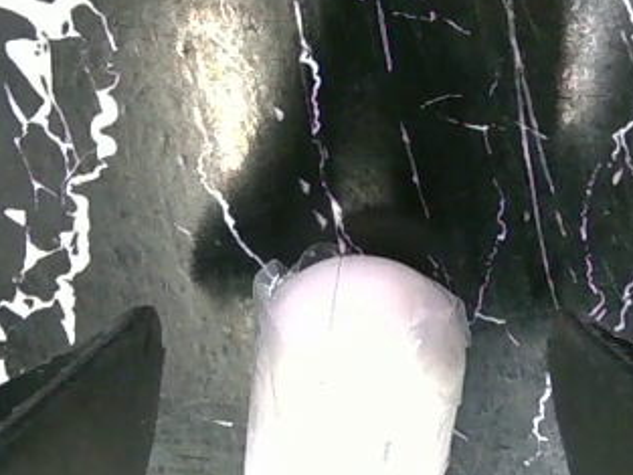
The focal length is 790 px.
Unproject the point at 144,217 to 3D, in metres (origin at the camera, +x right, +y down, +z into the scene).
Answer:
(-0.035, -0.004, 0.164)

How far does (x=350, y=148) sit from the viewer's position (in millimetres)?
151

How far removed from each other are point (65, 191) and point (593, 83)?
0.348 feet

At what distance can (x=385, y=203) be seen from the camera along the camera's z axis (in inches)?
6.05

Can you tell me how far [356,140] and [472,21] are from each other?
3.0cm

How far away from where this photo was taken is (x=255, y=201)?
159 millimetres

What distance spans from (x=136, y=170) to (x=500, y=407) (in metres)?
0.090

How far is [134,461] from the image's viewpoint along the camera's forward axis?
133mm

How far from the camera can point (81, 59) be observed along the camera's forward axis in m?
0.155

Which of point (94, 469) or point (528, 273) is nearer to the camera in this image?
point (94, 469)

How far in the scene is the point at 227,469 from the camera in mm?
184

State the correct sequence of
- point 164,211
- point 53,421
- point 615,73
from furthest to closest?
1. point 164,211
2. point 615,73
3. point 53,421

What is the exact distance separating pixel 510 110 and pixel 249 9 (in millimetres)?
51

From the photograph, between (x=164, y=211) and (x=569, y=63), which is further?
(x=164, y=211)

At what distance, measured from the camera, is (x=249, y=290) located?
16.6 cm

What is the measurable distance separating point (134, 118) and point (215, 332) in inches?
1.89

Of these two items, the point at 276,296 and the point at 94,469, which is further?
the point at 276,296

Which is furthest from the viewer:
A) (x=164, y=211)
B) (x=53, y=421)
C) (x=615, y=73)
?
(x=164, y=211)

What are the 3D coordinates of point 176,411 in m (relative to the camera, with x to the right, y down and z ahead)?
(-0.031, 0.039, 0.181)

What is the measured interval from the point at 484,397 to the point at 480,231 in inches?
1.46

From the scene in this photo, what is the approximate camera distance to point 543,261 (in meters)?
0.152

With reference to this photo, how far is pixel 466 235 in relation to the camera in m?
0.153

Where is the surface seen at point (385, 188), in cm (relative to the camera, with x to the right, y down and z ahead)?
(1.3, -0.9, 15.3)
